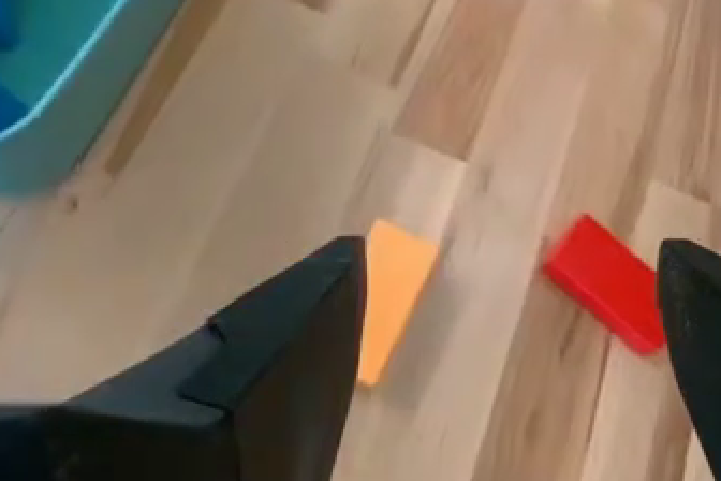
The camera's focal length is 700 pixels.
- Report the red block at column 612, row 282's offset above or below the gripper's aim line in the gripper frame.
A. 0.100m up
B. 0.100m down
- B. 0.100m down
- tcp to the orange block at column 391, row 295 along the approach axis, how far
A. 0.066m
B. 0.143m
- B. 0.143m
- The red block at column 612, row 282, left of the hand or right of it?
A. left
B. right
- B. right
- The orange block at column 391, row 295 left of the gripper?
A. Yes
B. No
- A. Yes
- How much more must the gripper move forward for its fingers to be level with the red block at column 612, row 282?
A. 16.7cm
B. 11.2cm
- A. 16.7cm
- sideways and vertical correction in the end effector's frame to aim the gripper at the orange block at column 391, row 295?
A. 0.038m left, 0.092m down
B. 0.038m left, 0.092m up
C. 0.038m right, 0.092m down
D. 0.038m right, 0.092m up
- A. 0.038m left, 0.092m down
